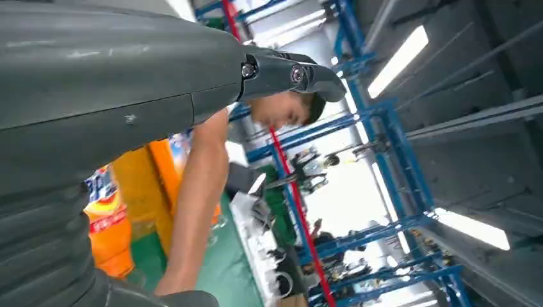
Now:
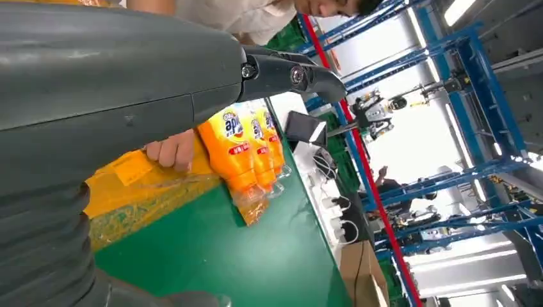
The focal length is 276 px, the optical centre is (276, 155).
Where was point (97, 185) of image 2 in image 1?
hidden
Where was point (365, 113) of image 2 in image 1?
[303, 168]
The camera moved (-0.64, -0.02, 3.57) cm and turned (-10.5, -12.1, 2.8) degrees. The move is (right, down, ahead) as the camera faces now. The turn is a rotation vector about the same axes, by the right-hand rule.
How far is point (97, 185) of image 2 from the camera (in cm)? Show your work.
Same point in image 1: hidden, so can't triangulate
Depth by eye ≈ 29.8 cm
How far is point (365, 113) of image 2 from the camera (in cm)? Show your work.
Same point in image 1: (303, 168)
Lens distortion: small
Corrected for the turn = (303, 168) rotated by (10.5, 12.1, -2.8) degrees = (364, 114)
Parallax in x = 364 − 365 = -1 px, too small to triangulate
Depth by eye ≈ 358.1 cm
